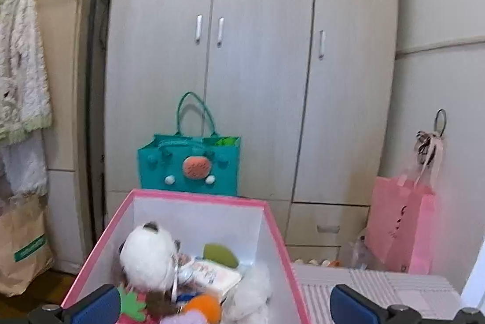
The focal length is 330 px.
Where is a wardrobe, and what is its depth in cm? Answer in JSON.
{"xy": [262, 49], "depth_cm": 101.9}
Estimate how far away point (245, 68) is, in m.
1.04
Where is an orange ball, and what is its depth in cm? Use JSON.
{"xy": [207, 307], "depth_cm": 36.9}
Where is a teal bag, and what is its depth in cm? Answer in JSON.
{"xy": [189, 168], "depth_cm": 94.0}
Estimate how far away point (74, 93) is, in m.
1.14
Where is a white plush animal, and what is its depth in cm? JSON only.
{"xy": [149, 258], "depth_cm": 37.2}
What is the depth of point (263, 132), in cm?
113.4
